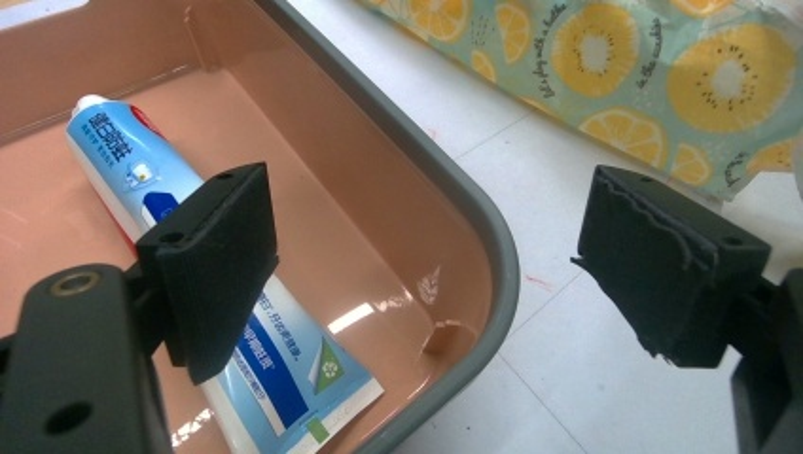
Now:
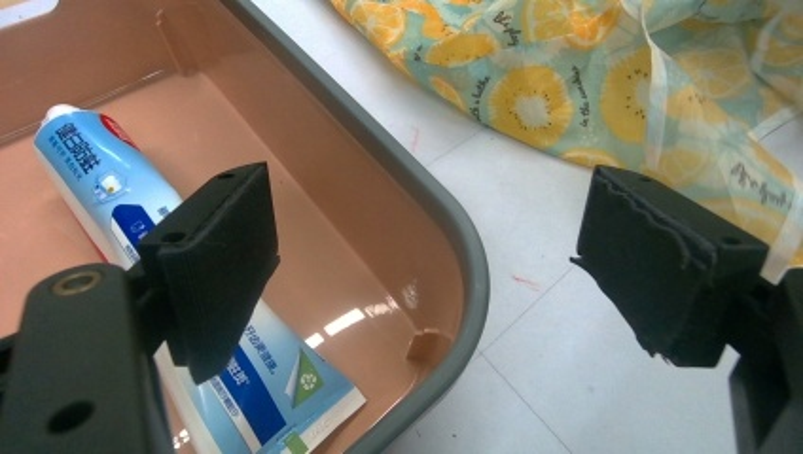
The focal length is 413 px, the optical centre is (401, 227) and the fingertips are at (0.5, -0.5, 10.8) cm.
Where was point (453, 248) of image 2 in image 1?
[482, 241]
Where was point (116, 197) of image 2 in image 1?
[147, 185]
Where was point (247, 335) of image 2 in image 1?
[272, 322]
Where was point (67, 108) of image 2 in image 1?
[96, 99]
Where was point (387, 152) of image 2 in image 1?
[416, 145]
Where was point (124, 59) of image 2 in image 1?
[150, 54]
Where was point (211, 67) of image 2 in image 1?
[234, 64]
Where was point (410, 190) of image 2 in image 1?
[438, 183]
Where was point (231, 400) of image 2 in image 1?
[258, 383]
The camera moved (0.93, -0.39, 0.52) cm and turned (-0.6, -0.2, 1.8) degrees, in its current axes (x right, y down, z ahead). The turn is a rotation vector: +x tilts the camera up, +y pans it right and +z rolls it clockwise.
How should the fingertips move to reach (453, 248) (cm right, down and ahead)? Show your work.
In image 1: (482, 241)
Lens distortion: small
Without the rotation = (482, 241) rotated by (0.6, 0.2, -1.8) degrees = (484, 234)
Parallax in x = 484 - 453 = 31 px
Pixels from centre = 484 - 401 = 83 px
Depth = (focal length * move right - pixels from centre * move ahead) / parallax = (413 * 0.93 - 83 * 0.52) / 31 = (384.09 - 43.16) / 31 = 340.93 / 31 = 11.0 cm
Right of the camera = (x - centre x) * depth / focal length = (453 - 401) * 11.0 / 413 = 1.4 cm
Down from the camera = (y - centre y) * depth / focal length = (248 - 227) * 11.0 / 413 = 0.6 cm
From the fingertips = (right, down, depth) - fingertips = (1.4, 0.6, 11.0) - (0.5, -0.5, 10.8) = (0.9, 1.1, 0.2) cm
Between the fingers? maybe
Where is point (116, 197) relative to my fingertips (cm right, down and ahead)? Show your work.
In image 1: (147, 185)
Lens distortion: small
Without the rotation = (147, 185) rotated by (0.6, 0.2, -1.8) degrees = (147, 189)
Parallax in x = 147 - 116 = 31 px
Pixels from centre = 147 - 401 = -254 px
Depth = (focal length * move right - pixels from centre * move ahead) / parallax = (413 * 0.93 - (-254) * 0.52) / 31 = (384.09 - (-132.08)) / 31 = 516.17 / 31 = 16.7 cm
Right of the camera = (x - centre x) * depth / focal length = (116 - 401) * 16.7 / 413 = -11.5 cm
Down from the camera = (y - centre y) * depth / focal length = (197 - 227) * 16.7 / 413 = -1.2 cm
From the fingertips = (right, down, depth) - fingertips = (-11.5, -1.2, 16.7) - (0.5, -0.5, 10.8) = (-12.0, -0.7, 5.9) cm
Between the fingers? no
